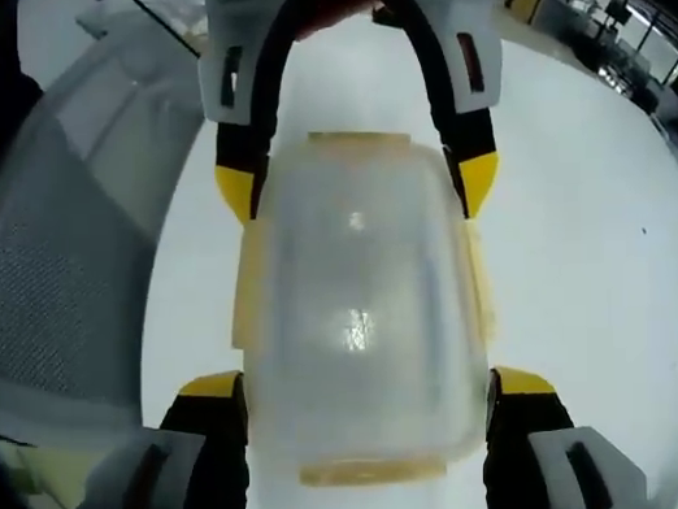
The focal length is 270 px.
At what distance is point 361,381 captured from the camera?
0.149m

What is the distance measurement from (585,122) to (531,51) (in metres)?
0.275

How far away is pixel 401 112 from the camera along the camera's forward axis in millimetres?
264

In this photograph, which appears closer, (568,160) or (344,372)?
(344,372)

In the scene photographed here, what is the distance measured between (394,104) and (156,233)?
0.941ft

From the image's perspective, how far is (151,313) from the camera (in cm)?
19.0

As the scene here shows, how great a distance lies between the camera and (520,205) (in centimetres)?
21.8

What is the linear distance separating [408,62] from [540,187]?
0.813ft

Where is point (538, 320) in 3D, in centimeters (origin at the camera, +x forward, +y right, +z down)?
(17.8, 16.1, 5.6)

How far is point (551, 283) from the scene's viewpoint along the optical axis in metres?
0.188

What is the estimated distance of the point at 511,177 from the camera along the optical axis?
231 millimetres

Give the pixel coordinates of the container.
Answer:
(357,313)

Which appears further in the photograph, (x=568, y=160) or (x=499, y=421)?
(x=568, y=160)

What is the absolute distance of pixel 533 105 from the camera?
11.26 inches

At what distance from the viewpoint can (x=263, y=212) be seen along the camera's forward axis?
0.552 ft

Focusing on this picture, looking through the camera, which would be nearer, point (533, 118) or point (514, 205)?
point (514, 205)

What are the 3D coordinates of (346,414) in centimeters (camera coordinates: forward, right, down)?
(14.2, 0.2, 9.4)

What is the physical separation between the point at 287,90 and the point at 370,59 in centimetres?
13.3
